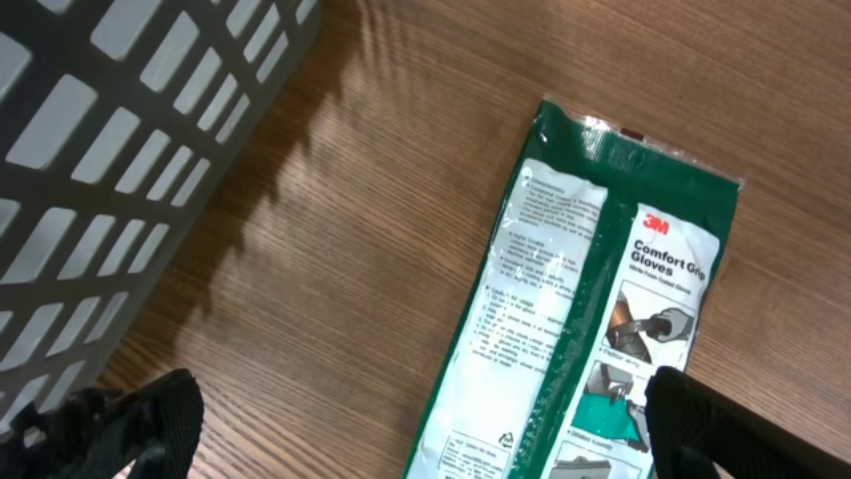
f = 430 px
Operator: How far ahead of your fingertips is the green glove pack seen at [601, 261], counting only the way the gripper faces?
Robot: ~14.2 centimetres
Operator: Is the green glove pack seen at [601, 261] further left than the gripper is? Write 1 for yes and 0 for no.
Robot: 0
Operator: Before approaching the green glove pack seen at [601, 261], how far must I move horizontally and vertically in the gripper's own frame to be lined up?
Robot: 9.9 centimetres right; 4.5 centimetres down
